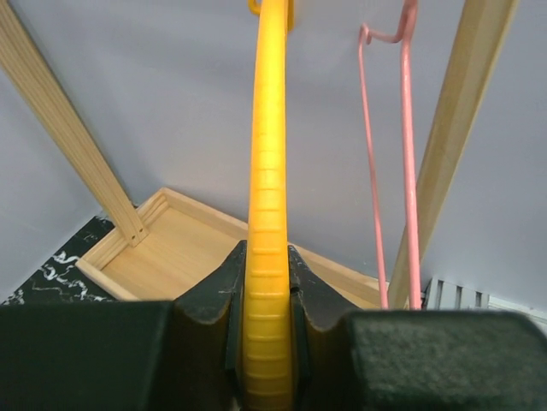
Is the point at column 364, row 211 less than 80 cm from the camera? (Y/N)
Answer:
Y.
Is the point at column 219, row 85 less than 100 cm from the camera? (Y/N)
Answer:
Y.
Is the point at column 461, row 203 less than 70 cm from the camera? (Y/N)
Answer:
Y.
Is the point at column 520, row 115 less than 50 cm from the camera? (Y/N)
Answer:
Y.
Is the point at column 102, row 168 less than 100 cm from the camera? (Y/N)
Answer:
Y.
